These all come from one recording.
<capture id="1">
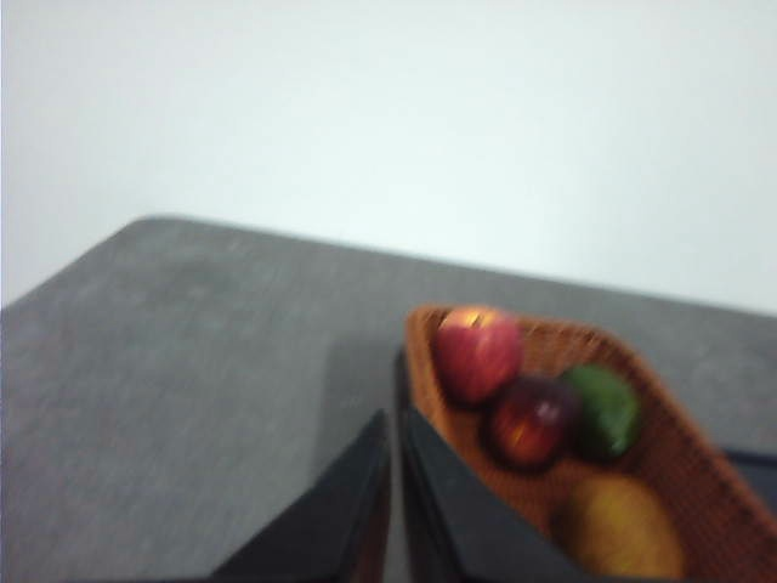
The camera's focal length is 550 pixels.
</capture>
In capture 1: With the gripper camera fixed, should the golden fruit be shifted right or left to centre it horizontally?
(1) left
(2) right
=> (1) left
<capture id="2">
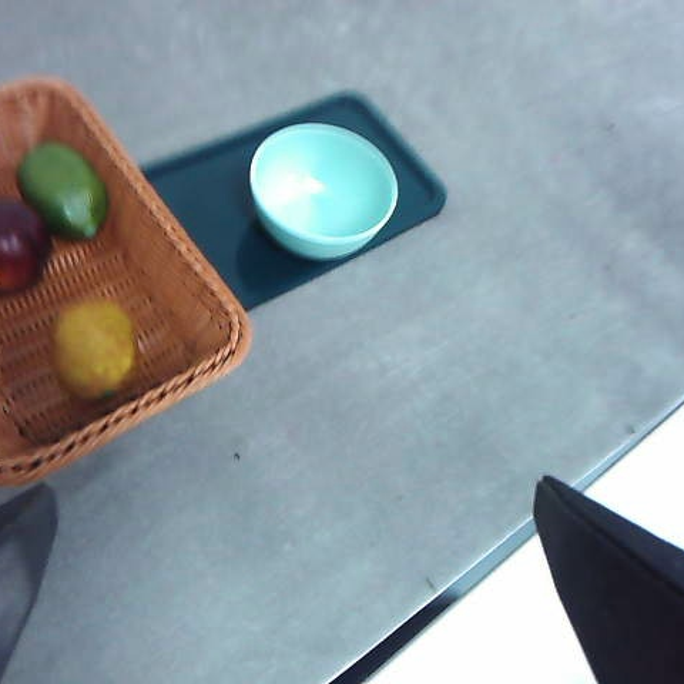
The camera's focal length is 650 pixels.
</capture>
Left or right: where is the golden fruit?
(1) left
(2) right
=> (1) left
